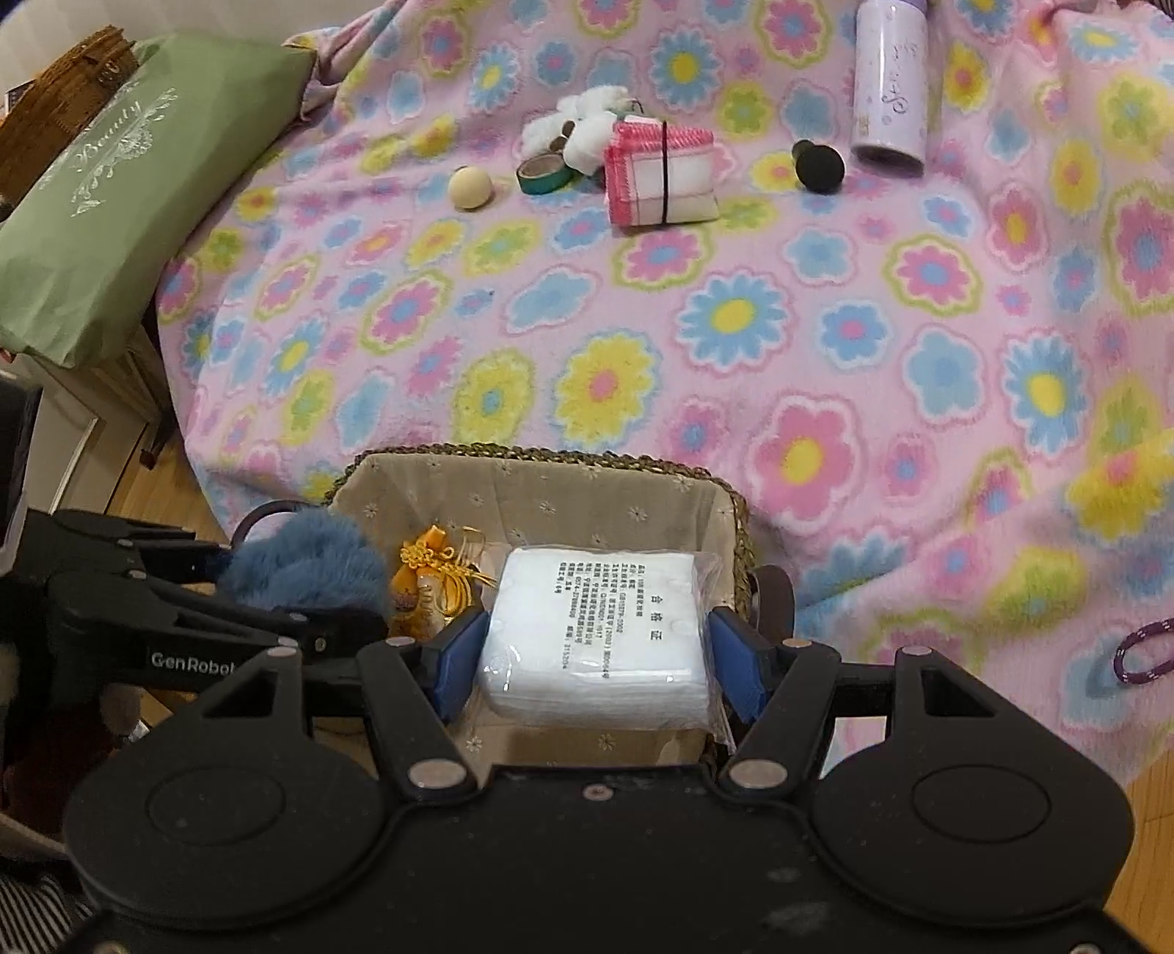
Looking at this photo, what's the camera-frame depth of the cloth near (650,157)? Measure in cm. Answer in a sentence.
The z-distance from the camera to the cloth near (650,157) is 31.8 centimetres.

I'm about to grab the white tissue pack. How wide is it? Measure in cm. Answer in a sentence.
The width of the white tissue pack is 5.1 centimetres.

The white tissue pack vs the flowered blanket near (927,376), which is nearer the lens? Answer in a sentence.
Out of the white tissue pack and the flowered blanket, closest to the camera is the white tissue pack.

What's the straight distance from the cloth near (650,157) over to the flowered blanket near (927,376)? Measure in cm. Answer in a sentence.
The 3D distance between the cloth near (650,157) and the flowered blanket near (927,376) comes to 22.4 centimetres.

